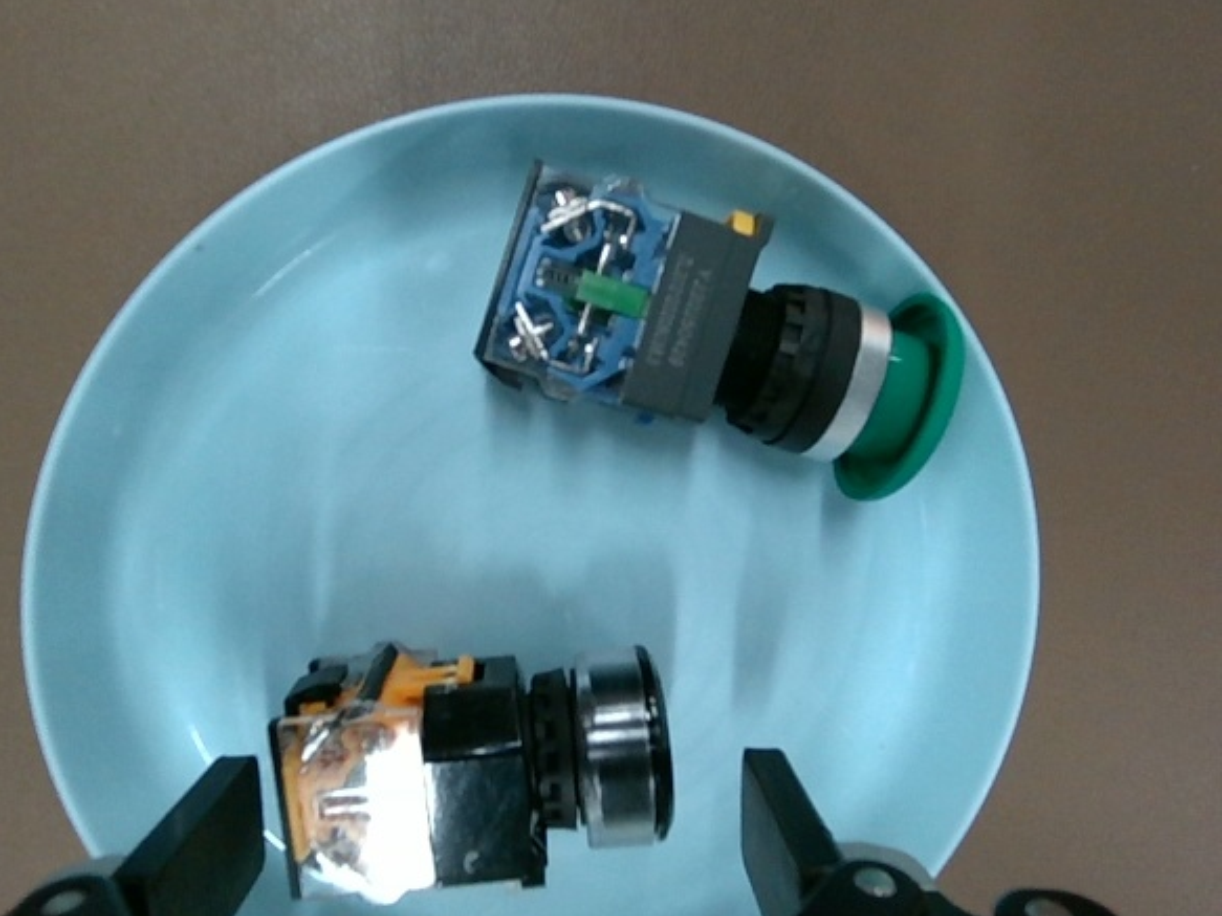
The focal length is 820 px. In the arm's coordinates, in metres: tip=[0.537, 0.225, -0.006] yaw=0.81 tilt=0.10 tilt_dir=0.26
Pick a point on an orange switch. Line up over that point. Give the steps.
Orange switch: at (457, 774)
Spot straight below the gripper: (507, 769)
Gap right in the picture ≈ -0.008 m
Gap up in the picture ≈ 0.016 m
Picture right, in the arm's axes = (cos(yaw), sin(yaw)) = (cos(0.81), sin(0.81)) = (0.689, 0.724)
Picture up, in the arm's axes = (-sin(yaw), cos(yaw)) = (-0.724, 0.689)
Move = gap right · picture right + gap up · picture up = -0.008 · (0.689, 0.724) + 0.016 · (-0.724, 0.689) = (-0.017, 0.005) m
New position = tip + move = (0.537, 0.225) + (-0.017, 0.005) = (0.520, 0.230) m
Distance to move = √((-0.017)² + 0.005²) = 0.018 m
Lined up to begin with (within 0.02 m)? 0.018 < 0.02, so yes
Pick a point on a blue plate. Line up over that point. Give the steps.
Blue plate: at (198, 476)
Spot straight below the gripper: (507, 769)
Gap right in the picture ≈ -0.056 m
Gap up in the picture ≈ 0.061 m
Picture right, in the arm's axes = (cos(yaw), sin(yaw)) = (cos(0.81), sin(0.81)) = (0.689, 0.724)
Picture up, in the arm's axes = (-sin(yaw), cos(yaw)) = (-0.724, 0.689)
Move = gap right · picture right + gap up · picture up = -0.056 · (0.689, 0.724) + 0.061 · (-0.724, 0.689) = (-0.083, 0.001) m
New position = tip + move = (0.537, 0.225) + (-0.083, 0.001) = (0.454, 0.226) m
Distance to move = √((-0.083)² + 0.001²) = 0.083 m
Lined up to begin with (within 0.02 m)? 0.083 ≥ 0.02, so no
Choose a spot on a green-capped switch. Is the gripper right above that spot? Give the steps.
Green-capped switch: at (688, 336)
Spot straight below the gripper: (507, 769)
Gap right in the picture ≈ 0.032 m
Gap up in the picture ≈ 0.086 m
Picture right, in the arm's axes = (cos(yaw), sin(yaw)) = (cos(0.81), sin(0.81)) = (0.689, 0.724)
Picture up, in the arm's axes = (-sin(yaw), cos(yaw)) = (-0.724, 0.689)
Move = gap right · picture right + gap up · picture up = 0.032 · (0.689, 0.724) + 0.086 · (-0.724, 0.689) = (-0.040, 0.082) m
New position = tip + move = (0.537, 0.225) + (-0.040, 0.082) = (0.497, 0.307) m
Distance to move = √((-0.040)² + 0.082²) = 0.091 m
Lined up (within 0.02 m)? 0.091 ≥ 0.02, so no
